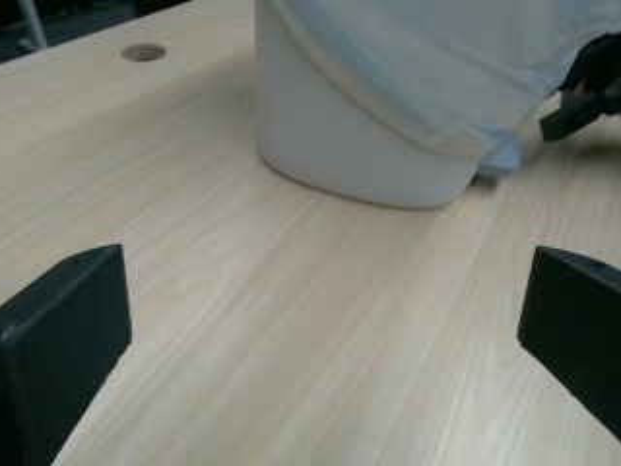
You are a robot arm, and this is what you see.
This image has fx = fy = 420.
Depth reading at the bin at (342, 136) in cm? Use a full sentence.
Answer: The distance between the camera and the bin at (342, 136) comes out to 29.0 cm.
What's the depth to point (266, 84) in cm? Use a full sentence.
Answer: Seen from the camera, point (266, 84) lies at a depth of 29.7 cm.
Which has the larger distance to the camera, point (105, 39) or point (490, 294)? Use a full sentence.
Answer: In this photo, of point (105, 39) and point (490, 294), the more distant one is point (105, 39).
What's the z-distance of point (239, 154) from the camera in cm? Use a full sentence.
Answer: In camera coordinates, point (239, 154) has a depth of 35.4 cm.
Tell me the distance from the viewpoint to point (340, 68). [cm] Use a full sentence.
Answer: The depth at point (340, 68) is 24.9 cm.
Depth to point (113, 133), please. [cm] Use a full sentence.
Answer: In camera coordinates, point (113, 133) has a depth of 35.7 cm.
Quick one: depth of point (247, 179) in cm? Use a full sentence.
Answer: From where the picture was taken, point (247, 179) is about 33.2 cm away.
